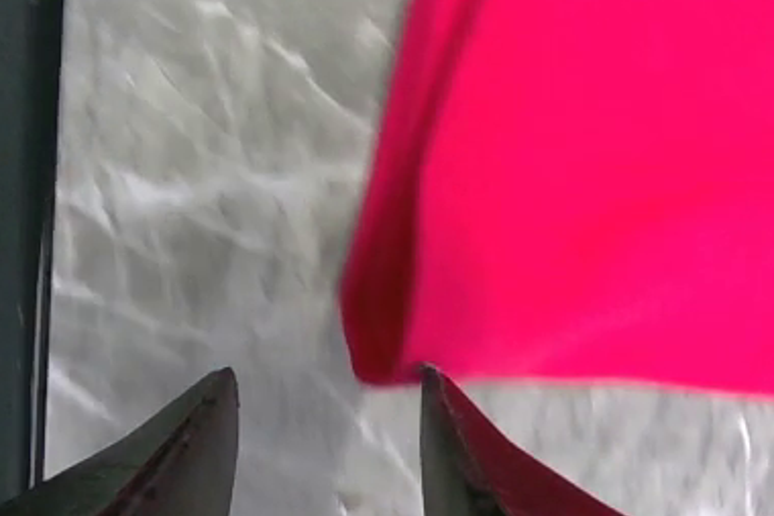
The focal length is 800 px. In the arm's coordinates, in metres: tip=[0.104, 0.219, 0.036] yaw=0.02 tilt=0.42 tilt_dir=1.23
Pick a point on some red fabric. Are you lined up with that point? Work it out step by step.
Red fabric: pixel (685, 141)
Spot straight below the gripper: (312, 325)
Offset right in the picture ≈ 0.075 m
Offset up in the picture ≈ 0.039 m
Picture right, in the arm's axes = (cos(yaw), sin(yaw)) = (cos(0.02), sin(0.02)) = (1.000, 0.020)
Picture up, in the arm's axes = (-sin(yaw), cos(yaw)) = (-0.020, 1.000)
Move = offset right * picture right + offset up * picture up = 0.075 * (1.000, 0.020) + 0.039 * (-0.020, 1.000) = (0.074, 0.041) m
New position = tip + move = (0.104, 0.219) + (0.074, 0.041) = (0.178, 0.260) m
Length of the move = sqrt(0.074^2 + 0.041^2) = 0.085 m
Lined up (within 0.02 m)? 0.085 >= 0.02, so no
